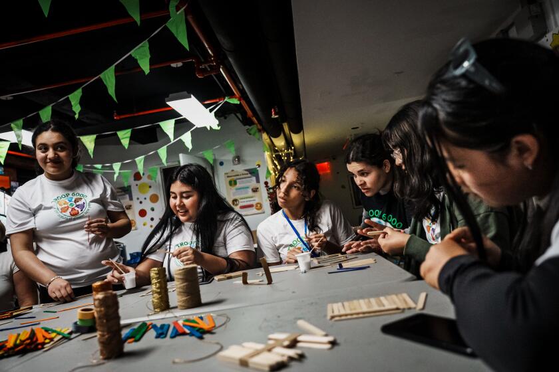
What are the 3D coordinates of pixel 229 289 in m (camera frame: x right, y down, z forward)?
(-0.23, 0.48, 1.59)

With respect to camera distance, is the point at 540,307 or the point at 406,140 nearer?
the point at 540,307

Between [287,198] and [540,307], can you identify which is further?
[287,198]

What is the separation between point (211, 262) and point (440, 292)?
1372mm

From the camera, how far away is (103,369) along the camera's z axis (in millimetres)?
809

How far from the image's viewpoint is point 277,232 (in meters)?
2.66

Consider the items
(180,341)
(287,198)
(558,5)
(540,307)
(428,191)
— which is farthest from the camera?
(558,5)

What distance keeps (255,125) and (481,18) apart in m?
3.89

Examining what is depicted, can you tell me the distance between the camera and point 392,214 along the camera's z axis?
2455mm

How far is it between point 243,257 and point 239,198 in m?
4.70

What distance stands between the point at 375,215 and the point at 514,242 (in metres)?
1.59

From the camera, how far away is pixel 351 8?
3160mm

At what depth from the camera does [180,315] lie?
1.22m

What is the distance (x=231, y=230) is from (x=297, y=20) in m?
2.09

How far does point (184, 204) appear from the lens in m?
2.33

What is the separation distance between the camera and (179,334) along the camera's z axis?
98 centimetres

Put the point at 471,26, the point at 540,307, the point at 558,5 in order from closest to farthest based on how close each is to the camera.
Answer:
the point at 540,307, the point at 558,5, the point at 471,26

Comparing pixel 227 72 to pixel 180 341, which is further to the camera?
pixel 227 72

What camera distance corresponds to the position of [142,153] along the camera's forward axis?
7.15m

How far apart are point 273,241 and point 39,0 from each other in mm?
2017

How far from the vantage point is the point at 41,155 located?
7.30 ft

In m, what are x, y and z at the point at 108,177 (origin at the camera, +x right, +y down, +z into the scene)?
(-3.52, -0.19, 7.14)

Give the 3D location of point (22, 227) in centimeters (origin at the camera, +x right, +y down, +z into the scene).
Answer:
(-157, 25, 211)
